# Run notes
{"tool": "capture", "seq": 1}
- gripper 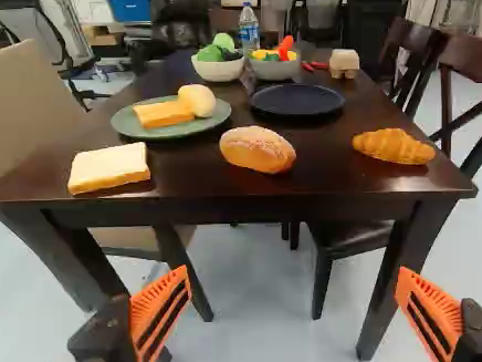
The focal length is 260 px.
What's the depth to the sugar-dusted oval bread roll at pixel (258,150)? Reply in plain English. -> 42.4 cm, roughly.
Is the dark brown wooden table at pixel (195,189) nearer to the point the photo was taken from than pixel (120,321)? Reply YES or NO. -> NO
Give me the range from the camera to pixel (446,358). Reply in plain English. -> I'd say 9.7 cm.
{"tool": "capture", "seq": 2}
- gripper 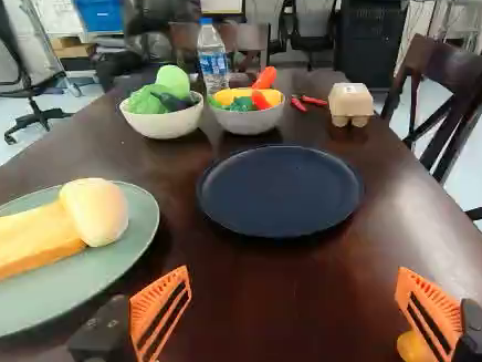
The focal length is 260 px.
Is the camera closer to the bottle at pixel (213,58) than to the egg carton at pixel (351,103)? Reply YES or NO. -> NO
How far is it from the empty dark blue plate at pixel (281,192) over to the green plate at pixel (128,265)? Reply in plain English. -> They're about 22.5 cm apart.
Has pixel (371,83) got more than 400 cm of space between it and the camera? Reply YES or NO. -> NO
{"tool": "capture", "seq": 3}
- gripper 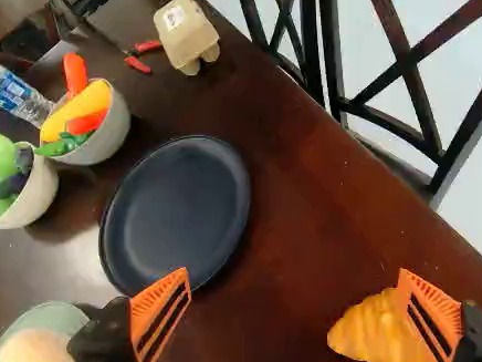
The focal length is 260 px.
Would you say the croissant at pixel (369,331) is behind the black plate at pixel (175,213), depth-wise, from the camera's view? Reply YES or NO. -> NO
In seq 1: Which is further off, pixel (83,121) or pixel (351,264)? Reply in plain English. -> Farther: pixel (351,264)
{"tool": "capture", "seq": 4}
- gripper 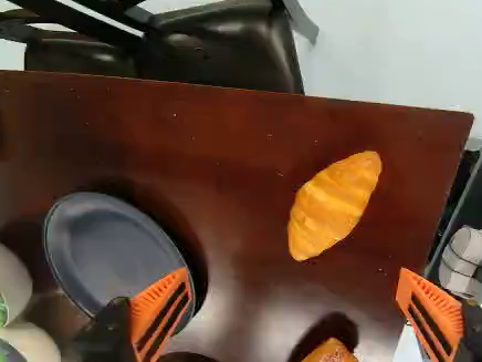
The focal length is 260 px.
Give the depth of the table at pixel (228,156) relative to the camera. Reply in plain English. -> 31.8 cm or so.
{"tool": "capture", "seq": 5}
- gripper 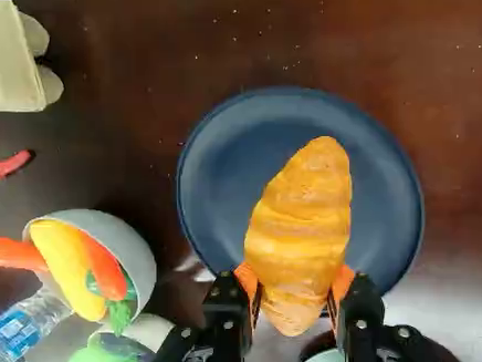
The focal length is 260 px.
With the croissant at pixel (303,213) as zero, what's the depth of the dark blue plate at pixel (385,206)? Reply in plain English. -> 8.9 cm farther.
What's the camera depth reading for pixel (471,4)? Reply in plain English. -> Close to 16.6 cm.
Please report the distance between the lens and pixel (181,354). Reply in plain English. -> It's 11.1 cm away.
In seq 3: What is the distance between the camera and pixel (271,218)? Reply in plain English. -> The camera is 34.0 cm from pixel (271,218).
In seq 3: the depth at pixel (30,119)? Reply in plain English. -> Looks like 60.1 cm.
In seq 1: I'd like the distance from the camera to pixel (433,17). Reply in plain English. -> Close to 347.9 cm.
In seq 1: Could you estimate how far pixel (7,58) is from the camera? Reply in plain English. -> It's 91.4 cm away.
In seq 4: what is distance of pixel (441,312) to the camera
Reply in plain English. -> 10.8 cm from the camera.
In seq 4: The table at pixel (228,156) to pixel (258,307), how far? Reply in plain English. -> Straight line: 21.1 cm.
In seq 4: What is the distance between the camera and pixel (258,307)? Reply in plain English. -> It's about 35.4 cm away.
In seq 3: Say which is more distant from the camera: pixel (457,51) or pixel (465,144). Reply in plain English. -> Looks like pixel (457,51).
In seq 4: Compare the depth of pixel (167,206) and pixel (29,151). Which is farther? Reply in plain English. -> Pixel (29,151) is deeper.
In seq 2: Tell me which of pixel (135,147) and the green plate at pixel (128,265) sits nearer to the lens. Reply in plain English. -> The closer one is the green plate at pixel (128,265).
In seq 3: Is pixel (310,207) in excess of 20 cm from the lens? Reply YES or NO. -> YES
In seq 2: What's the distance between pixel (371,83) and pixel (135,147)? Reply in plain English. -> My estimate is 299.4 cm.
